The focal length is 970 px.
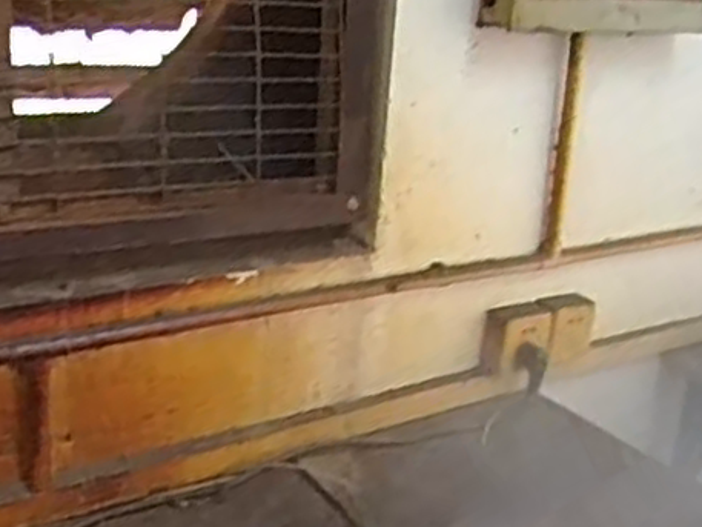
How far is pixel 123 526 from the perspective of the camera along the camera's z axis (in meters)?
1.043

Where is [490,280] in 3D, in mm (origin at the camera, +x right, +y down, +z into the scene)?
(191, 23, 1325)

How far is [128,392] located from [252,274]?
0.610ft

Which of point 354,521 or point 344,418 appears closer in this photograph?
point 354,521

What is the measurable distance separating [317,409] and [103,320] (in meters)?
0.327

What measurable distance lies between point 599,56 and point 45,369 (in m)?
0.843

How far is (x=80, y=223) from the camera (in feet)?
3.309

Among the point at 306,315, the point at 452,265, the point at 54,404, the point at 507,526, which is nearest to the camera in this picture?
the point at 507,526

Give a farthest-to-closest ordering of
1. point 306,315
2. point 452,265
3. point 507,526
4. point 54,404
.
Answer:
point 452,265 → point 306,315 → point 54,404 → point 507,526

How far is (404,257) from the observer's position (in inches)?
49.37

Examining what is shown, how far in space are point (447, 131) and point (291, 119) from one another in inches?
8.10

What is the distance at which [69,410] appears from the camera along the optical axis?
41.21 inches

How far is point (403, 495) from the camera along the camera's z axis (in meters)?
1.114

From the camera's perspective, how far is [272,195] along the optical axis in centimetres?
115.6

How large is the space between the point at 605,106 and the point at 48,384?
89.6cm

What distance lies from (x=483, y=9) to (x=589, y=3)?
13.7 cm

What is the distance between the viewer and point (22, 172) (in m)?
0.959

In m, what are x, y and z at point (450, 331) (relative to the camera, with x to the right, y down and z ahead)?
(0.137, 0.092, 1.333)

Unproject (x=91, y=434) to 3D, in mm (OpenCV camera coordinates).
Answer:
(-275, 181, 1066)

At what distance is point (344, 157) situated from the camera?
1145mm

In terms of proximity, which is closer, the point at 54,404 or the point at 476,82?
the point at 54,404

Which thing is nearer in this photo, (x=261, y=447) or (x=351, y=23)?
(x=351, y=23)

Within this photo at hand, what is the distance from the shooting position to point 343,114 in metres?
1.120
